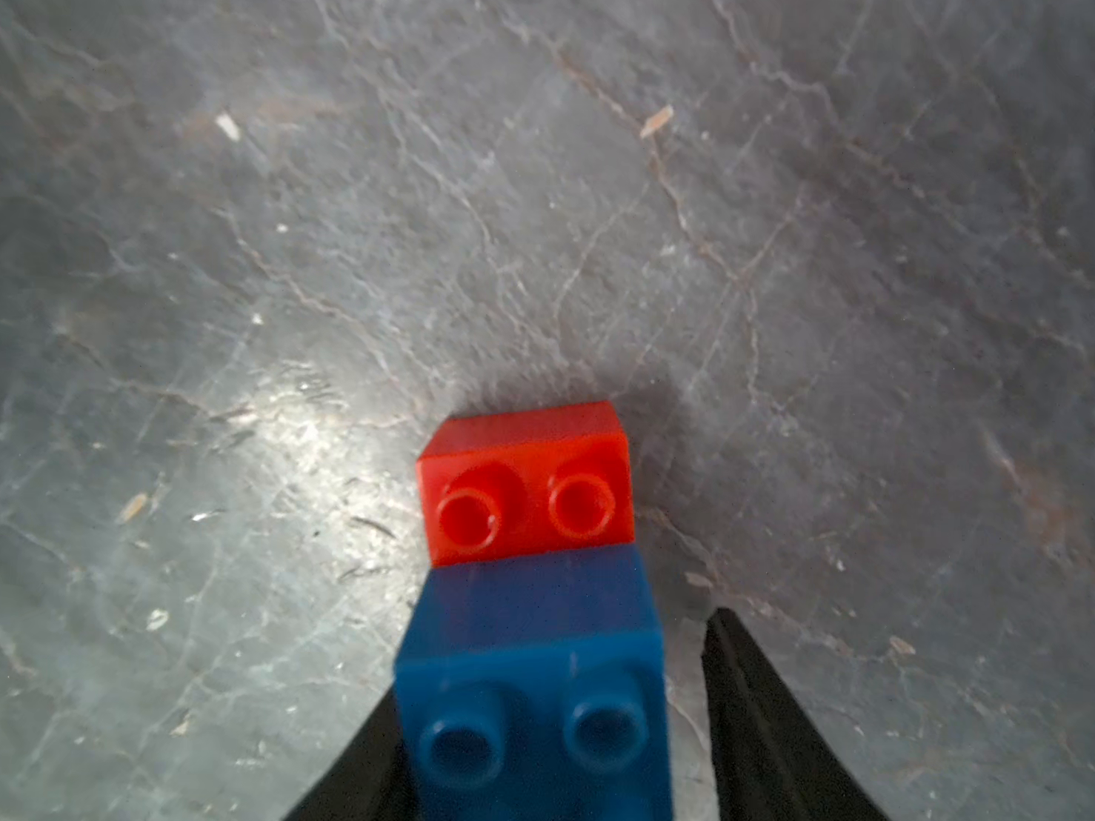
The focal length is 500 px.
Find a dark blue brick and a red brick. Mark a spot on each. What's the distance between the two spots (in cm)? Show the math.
Dark blue brick: at (536, 637), depth ≈ 6.0 cm
Red brick: at (524, 483), depth ≈ 7.5 cm
Offset across the image ≈ 1.5 cm
Depth offset = 7.5 − 6.0 = 1.5 cm
Total distance = √(offset across the image² + depth offset²) = √(1.5² + 1.5²) = 2.1 cm
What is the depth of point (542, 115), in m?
0.083
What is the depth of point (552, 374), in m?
0.091
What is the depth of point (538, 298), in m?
0.089
